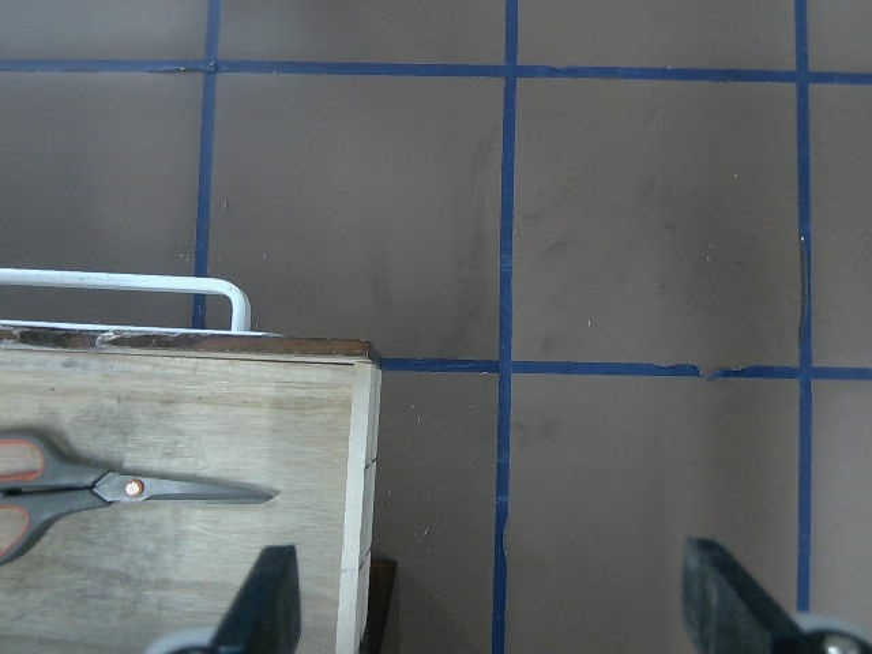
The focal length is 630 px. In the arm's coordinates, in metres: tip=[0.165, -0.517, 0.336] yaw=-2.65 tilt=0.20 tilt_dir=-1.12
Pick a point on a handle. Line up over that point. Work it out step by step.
Handle: at (10, 275)
Going straight down, the gripper lands at: (456, 444)
Offset right in the picture ≈ -0.251 m
Offset up in the picture ≈ 0.113 m
Picture right, in the arm's axes = (cos(yaw), sin(yaw)) = (cos(-2.65), sin(-2.65)) = (-0.882, -0.472)
Picture up, in the arm's axes = (-sin(yaw), cos(yaw)) = (0.472, -0.882)
Move = offset right × picture right + offset up × picture up = -0.251 × (-0.882, -0.472) + 0.113 × (0.472, -0.882) = (0.275, 0.019) m
Target = tip + move = (0.165, -0.517) + (0.275, 0.019) = (0.440, -0.498) m
Length of the move = √(0.275² + 0.019²) = 0.276 m
Lined up before the move (within 0.02 m)? 0.276 ≥ 0.02, so no
